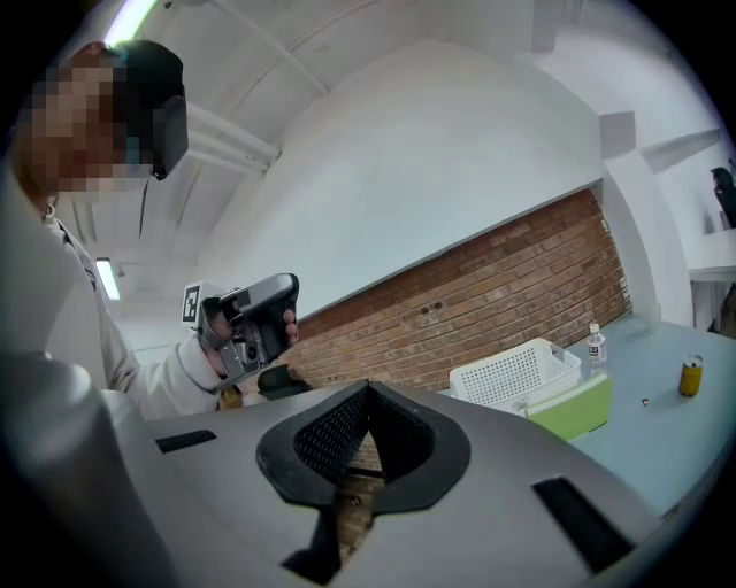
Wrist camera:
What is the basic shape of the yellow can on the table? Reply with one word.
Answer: Cylinder
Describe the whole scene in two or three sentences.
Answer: A tilted fisheye view shows a room with white upper walls and a band of red brick below. On the right, a pale table holds a white perforated basket, a light green box-like item, a clear bottle and a yellow can. On the left, a person in a light top with a dark device on their head holds a grey and black hand-held device, and black gripper jaws are in the foreground.
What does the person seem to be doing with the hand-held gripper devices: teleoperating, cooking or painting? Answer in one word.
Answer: Teleoperating
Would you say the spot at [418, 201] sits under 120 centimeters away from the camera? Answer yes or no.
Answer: yes
